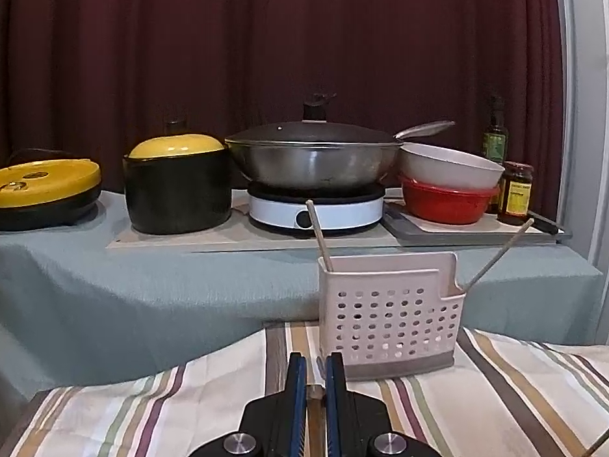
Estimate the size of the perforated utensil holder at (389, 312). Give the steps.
Physical size ~ 15.9 cm
Opposite edges: (390, 255), (394, 376)
Size in the image = sqrt((394 - 390)**2 + (376 - 255)**2) = 121 px
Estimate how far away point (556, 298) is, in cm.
65.8
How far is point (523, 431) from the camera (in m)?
0.39
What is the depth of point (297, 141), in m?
0.60
